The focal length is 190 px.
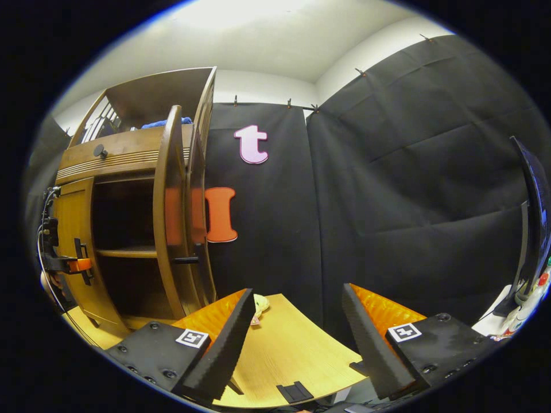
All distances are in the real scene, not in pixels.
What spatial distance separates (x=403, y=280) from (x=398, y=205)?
0.352m

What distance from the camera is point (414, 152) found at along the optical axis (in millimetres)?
538

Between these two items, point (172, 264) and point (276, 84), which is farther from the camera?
point (276, 84)

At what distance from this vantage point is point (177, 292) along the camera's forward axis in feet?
0.464

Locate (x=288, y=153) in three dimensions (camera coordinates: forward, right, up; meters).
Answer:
(1.159, 0.084, 0.397)

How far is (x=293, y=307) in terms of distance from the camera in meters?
0.762

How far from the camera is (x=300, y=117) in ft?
4.116

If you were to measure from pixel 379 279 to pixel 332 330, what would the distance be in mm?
565

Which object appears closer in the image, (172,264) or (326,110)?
(172,264)

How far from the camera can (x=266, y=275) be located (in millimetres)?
1010

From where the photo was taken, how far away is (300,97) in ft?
7.213

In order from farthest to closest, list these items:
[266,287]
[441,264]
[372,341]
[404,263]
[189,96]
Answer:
[266,287] → [189,96] → [404,263] → [441,264] → [372,341]

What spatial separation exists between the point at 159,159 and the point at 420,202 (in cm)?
75.0

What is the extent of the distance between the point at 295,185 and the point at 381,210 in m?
0.570

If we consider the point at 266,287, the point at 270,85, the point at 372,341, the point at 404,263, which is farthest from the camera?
the point at 270,85

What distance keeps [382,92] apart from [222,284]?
1.482 m

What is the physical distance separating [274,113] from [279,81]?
1.672 m

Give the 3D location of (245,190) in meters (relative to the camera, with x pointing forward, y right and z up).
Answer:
(1.061, -0.174, 0.105)

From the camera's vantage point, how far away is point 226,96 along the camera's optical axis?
189.9 centimetres

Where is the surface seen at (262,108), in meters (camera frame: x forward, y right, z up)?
(1.207, -0.115, 0.839)

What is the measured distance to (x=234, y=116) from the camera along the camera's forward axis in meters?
1.133

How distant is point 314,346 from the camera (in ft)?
1.301

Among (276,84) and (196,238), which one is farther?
(276,84)
